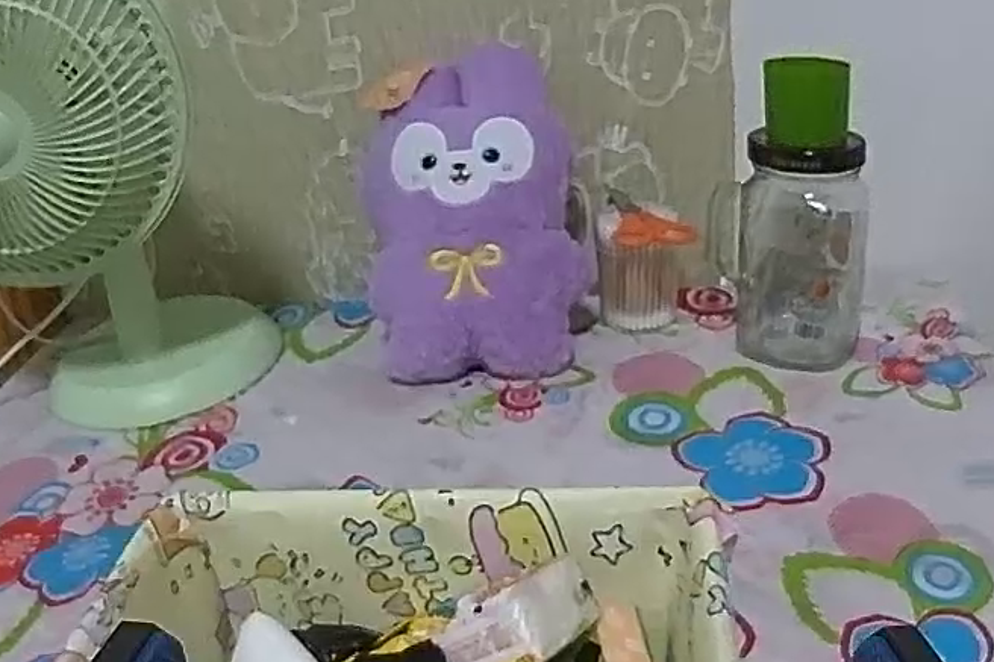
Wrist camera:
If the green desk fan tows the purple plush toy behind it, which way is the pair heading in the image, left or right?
Left.
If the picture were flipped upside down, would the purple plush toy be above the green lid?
Yes.
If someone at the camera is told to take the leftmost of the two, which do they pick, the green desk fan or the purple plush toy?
The green desk fan.
